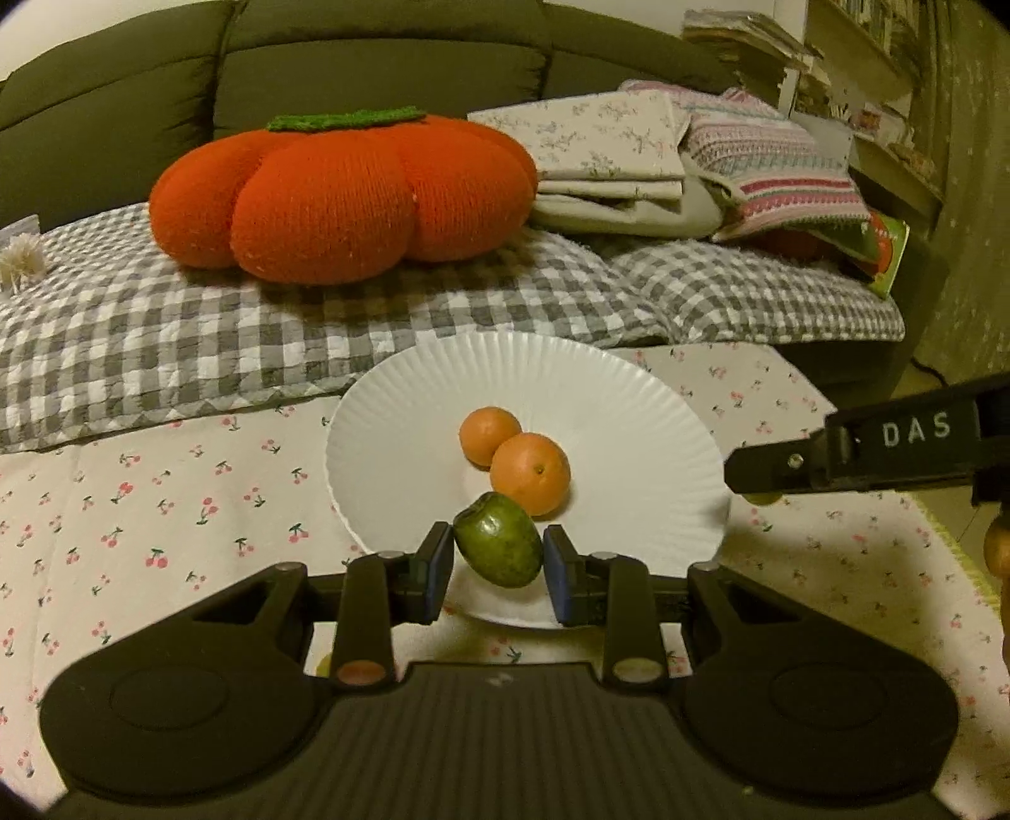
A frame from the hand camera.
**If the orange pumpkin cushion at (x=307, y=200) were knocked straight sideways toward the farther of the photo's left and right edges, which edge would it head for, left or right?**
right

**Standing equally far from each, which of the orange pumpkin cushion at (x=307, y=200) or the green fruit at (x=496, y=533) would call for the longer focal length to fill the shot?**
the green fruit

